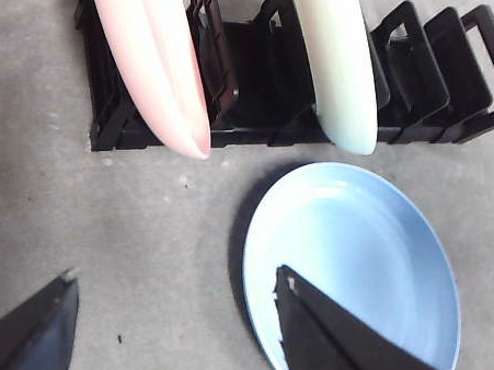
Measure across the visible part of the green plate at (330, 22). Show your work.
Physical span ≈ 3.9 cm
Opposite edges: (302, 33), (364, 19)
Apparent span = √((364 − 302)² + (33 − 19)²) = 64 px
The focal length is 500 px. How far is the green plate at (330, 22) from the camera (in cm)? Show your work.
Distance = focal length × physical span ÷ apparent span = 500 × 3.9 ÷ 64 = 30.5 cm
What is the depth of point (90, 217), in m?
0.35
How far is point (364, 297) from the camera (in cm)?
40.9
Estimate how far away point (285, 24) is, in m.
0.40
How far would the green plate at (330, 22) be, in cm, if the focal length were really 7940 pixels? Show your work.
Distance = focal length × physical span ÷ apparent span = 7940 × 3.9 ÷ 64 = 483.8 cm
